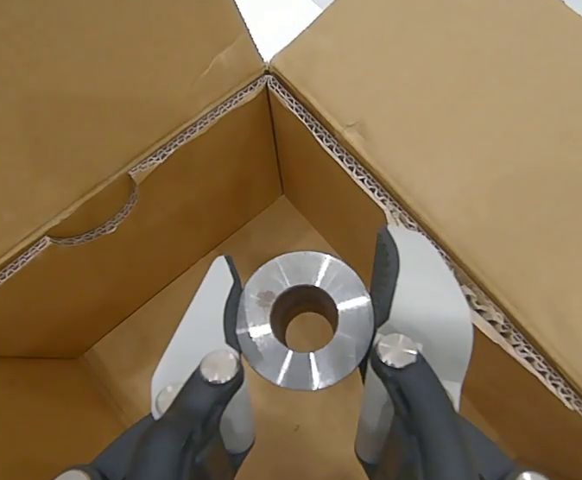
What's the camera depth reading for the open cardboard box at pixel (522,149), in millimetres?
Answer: 191 mm
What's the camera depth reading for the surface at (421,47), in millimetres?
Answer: 208 mm
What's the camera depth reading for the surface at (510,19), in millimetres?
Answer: 198 mm
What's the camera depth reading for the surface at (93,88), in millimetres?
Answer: 187 mm
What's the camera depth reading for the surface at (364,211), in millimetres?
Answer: 230 mm
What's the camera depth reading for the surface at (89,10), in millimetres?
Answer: 172 mm
